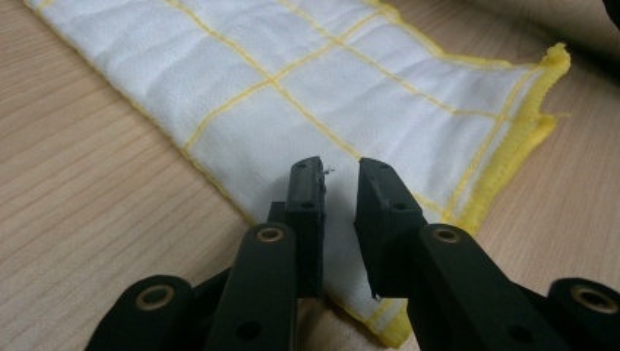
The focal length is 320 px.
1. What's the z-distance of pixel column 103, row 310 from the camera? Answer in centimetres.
8.6 centimetres
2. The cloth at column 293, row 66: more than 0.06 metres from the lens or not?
yes
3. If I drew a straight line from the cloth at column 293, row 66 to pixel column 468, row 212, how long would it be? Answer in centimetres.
9.0 centimetres
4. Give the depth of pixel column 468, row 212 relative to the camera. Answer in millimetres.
110 millimetres
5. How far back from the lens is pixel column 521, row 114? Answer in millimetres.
119 millimetres
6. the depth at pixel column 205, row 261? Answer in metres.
0.097 metres
